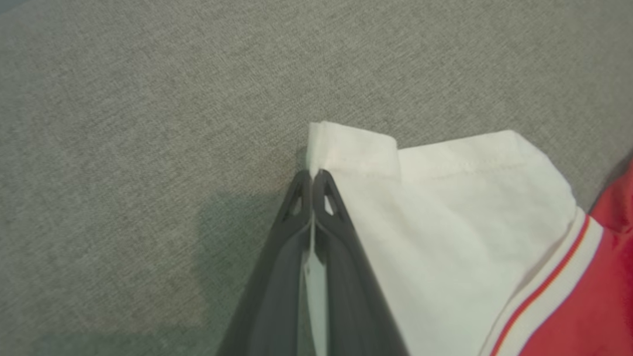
> Which of these is closer to the viewer: the spot at pixel (536, 105) or the spot at pixel (41, 147)?
The spot at pixel (41, 147)
> distance from camera to the spot at pixel (465, 201)?
5.5 in
> What's the camera depth reading for the spot at pixel (137, 187)?
4.5 in
> Is the spot at pixel (40, 201) at less than 2 in from the camera?
No
> Depth to the spot at pixel (414, 139), please.
5.6 in
> Say how far the spot at pixel (137, 187) is from the spot at pixel (41, 147).
1.8 in
> I'd like the distance from the camera to the spot at pixel (60, 284).
4.1 in
